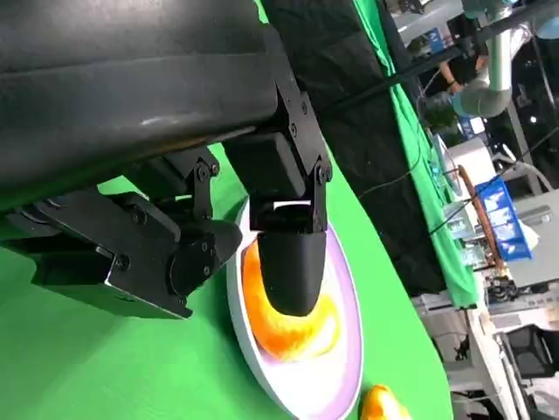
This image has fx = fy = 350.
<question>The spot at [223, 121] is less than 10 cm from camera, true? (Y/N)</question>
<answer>Y.</answer>
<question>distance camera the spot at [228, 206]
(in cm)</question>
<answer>26.6 cm.</answer>
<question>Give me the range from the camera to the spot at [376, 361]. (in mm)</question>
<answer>408 mm.</answer>
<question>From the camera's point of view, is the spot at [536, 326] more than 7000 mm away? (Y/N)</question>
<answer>N.</answer>
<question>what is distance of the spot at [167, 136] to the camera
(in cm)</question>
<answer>6.2 cm.</answer>
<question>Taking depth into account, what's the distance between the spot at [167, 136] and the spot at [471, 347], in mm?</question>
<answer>1255 mm.</answer>
